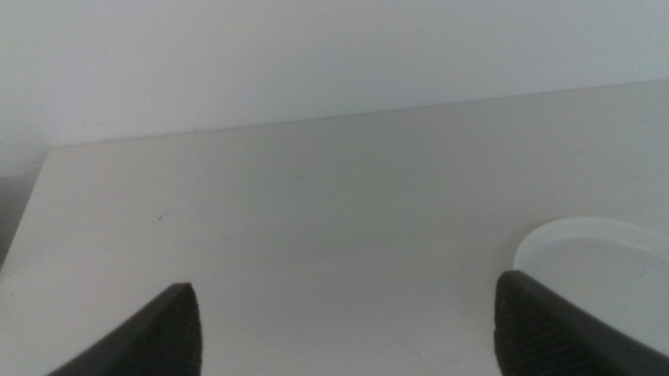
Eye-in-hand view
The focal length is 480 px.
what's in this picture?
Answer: a pale tabletop against a light wall, with a round white dish partly in view on the right and two dark gripper fingers at the bottom.
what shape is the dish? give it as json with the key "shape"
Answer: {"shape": "round"}
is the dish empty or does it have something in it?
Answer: the part of the dish in view looks empty.
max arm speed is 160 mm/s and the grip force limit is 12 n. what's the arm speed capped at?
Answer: 160 mm/s
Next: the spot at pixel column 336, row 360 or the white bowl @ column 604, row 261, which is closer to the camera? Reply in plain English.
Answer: Between the spot at pixel column 336, row 360 and the white bowl @ column 604, row 261, the one closer to the camera is the spot at pixel column 336, row 360.
